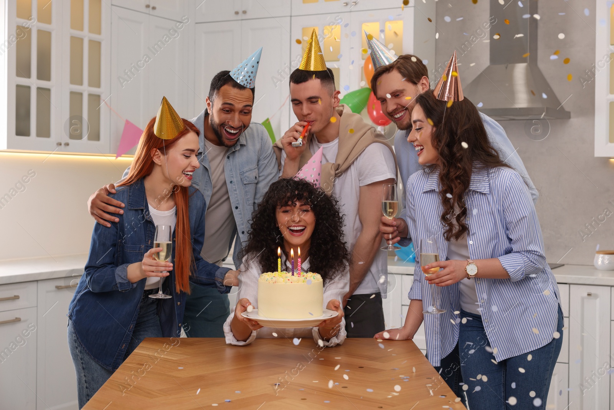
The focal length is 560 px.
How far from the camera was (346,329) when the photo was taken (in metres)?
2.11

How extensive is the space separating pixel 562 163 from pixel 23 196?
3416 millimetres

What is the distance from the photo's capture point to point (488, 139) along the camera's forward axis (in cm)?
179

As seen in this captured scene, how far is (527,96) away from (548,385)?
2.21 m

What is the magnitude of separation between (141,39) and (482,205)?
113 inches

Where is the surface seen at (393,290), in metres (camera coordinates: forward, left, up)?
(3.35, -0.51, -0.51)

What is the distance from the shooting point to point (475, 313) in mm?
1748

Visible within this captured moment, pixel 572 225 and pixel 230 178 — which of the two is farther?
pixel 572 225

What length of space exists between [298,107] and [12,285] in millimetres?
1792

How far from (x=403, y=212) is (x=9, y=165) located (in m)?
2.48

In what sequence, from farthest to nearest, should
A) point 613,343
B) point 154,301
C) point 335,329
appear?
point 613,343 > point 154,301 > point 335,329

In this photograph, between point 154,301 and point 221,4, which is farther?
point 221,4

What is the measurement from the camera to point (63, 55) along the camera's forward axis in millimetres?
3316

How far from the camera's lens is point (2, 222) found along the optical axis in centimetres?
339

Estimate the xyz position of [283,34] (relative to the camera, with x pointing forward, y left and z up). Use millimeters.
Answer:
(3891, 166, 1179)

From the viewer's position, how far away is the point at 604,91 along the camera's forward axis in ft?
10.5

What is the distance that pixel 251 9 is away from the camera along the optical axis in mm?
3984

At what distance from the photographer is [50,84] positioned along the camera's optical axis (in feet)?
10.7

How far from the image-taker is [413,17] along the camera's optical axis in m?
3.54

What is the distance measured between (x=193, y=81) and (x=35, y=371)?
218 cm

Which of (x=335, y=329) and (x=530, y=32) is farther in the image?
(x=530, y=32)

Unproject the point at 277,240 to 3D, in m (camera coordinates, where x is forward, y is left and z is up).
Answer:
(1.98, 0.10, -0.12)

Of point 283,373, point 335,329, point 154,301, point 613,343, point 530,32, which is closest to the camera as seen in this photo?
point 283,373
